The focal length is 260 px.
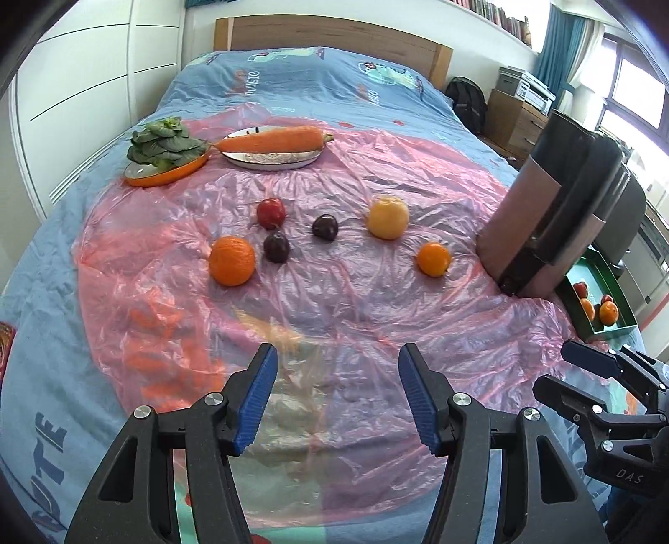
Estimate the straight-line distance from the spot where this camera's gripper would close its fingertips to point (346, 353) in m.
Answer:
0.067

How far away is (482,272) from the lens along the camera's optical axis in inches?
11.19

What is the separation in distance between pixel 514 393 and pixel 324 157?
434 mm

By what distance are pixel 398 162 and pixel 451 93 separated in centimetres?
151.3

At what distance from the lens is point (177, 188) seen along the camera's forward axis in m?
0.299

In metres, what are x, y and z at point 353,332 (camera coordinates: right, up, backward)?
(0.015, -0.041, -0.207)

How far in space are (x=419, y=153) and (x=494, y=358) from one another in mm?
475

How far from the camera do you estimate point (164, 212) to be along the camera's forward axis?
0.253 meters

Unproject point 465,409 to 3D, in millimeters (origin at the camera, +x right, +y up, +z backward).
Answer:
(41, -40, -67)

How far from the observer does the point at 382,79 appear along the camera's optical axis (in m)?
0.935

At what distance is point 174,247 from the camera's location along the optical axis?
0.725ft

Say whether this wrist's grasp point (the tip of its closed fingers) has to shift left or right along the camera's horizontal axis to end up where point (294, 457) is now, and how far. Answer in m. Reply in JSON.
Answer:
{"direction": "left", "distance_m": 0.027}

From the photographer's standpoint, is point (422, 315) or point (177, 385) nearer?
point (177, 385)

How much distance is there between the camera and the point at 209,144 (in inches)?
15.01

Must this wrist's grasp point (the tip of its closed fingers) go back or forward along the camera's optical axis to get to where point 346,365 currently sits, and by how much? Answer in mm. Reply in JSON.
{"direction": "forward", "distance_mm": 57}

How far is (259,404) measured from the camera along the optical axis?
8.6 cm

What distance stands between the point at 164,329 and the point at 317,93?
1.004 meters

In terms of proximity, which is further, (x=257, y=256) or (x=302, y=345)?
(x=257, y=256)

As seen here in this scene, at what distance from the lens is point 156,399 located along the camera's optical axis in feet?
0.448

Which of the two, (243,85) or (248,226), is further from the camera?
(243,85)

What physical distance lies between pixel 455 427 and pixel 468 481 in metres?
0.024

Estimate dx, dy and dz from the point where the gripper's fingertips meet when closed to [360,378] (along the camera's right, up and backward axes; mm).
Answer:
(18, -37, -51)

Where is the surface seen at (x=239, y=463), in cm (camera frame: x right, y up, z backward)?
(-6.3, -11.9, -13.0)

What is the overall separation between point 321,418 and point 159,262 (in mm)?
201

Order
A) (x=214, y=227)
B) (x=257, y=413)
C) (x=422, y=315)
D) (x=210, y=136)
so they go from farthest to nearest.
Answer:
(x=210, y=136) → (x=214, y=227) → (x=422, y=315) → (x=257, y=413)

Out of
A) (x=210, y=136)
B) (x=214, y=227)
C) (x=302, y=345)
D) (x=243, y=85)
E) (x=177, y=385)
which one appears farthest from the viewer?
(x=243, y=85)

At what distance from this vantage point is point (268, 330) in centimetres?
19.6
